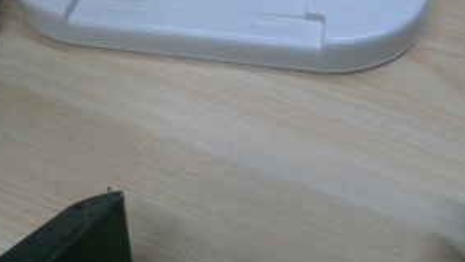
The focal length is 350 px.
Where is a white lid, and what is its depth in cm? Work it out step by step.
Location: (311, 28)
Edge pixels: (36, 29), (421, 29)
Span in pixels = 421 - 36 = 385 px
Actual span ≈ 14.7 cm
Distance = focal length · actual span / span in pixels = 350 · 14.7 / 385 = 13.4 cm
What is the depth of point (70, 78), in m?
0.13
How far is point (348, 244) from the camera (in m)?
0.10
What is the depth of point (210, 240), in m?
0.10
